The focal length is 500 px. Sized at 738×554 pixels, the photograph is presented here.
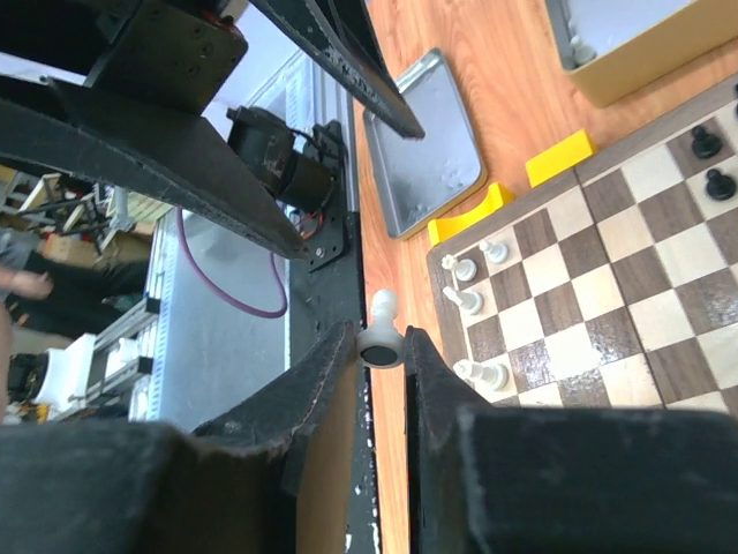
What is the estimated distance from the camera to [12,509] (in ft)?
0.104

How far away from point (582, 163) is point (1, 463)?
0.369 m

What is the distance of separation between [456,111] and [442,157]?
4.9 cm

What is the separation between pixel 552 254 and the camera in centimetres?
34.3

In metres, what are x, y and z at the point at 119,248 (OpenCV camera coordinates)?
(-1.498, -0.171, 3.075)

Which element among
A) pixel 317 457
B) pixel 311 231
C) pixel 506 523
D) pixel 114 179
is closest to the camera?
pixel 506 523

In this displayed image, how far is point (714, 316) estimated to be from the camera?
25.9 centimetres

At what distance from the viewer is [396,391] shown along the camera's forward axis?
0.450 metres

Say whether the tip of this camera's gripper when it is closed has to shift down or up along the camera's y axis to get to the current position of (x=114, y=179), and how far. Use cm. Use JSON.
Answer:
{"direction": "up", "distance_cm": 4.9}

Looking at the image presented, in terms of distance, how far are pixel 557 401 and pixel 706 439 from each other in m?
0.306

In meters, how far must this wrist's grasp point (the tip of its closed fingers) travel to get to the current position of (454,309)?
0.254

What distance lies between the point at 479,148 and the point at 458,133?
1.57 inches

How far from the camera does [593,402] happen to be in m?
0.295

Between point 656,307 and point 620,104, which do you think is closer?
point 656,307

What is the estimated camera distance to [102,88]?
0.173 metres

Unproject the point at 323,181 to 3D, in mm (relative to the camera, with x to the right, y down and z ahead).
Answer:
(-52, -111, 583)

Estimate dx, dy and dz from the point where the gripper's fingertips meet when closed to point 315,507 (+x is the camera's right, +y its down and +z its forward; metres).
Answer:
(-0.012, 0.016, -0.077)

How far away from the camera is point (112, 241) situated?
10.232 feet

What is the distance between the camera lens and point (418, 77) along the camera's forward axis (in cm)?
54.6

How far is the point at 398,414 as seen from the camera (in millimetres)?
441

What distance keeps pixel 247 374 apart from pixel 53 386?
0.608 meters

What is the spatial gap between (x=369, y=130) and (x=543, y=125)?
0.755 ft

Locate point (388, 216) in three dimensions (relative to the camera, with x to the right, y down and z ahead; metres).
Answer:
(0.021, -0.063, 0.513)

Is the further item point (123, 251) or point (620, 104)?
point (123, 251)

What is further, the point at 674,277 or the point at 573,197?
the point at 573,197

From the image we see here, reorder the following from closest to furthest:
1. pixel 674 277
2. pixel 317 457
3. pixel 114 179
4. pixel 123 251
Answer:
pixel 317 457, pixel 114 179, pixel 674 277, pixel 123 251

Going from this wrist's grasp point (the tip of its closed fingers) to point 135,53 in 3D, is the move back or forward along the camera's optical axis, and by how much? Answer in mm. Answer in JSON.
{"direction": "forward", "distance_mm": 21}
